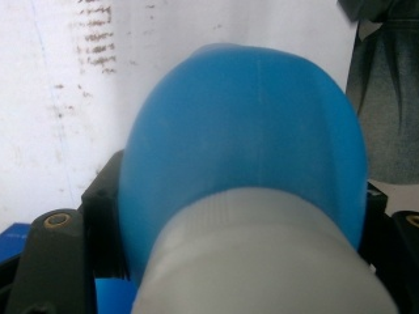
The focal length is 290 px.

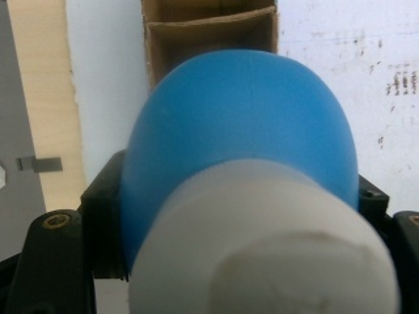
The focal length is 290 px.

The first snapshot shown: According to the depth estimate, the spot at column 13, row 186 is 34 cm from the camera.
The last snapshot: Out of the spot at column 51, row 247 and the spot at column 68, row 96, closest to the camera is the spot at column 51, row 247.
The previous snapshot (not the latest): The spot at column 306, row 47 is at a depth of 26 cm.
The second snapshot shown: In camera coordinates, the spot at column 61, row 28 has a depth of 37 cm.
